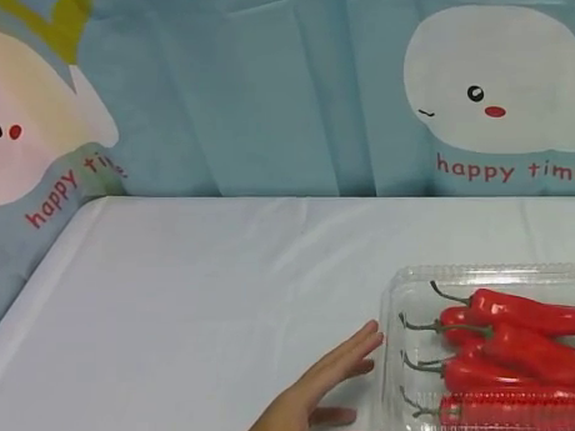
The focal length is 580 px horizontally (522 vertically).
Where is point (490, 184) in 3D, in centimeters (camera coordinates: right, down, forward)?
(24.8, -4.1, 68.5)

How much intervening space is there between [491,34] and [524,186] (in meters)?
0.239

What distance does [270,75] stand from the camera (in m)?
0.618

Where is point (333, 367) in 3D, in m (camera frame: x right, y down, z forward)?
(0.038, 0.132, 0.479)

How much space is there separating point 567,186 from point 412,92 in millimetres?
236

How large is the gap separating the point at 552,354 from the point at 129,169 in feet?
1.830

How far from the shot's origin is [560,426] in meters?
0.459

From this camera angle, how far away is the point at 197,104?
0.668m

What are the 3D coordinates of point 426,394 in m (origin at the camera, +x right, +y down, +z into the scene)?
(0.129, 0.182, 0.545)

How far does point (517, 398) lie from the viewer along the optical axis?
0.455 m

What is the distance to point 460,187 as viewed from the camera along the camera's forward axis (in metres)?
0.708

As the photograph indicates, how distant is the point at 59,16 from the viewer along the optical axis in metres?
0.586

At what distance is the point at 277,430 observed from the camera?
1.465 ft

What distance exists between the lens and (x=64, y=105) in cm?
77.0

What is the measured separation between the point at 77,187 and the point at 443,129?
1.595 feet

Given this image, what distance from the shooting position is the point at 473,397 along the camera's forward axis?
45.8 cm
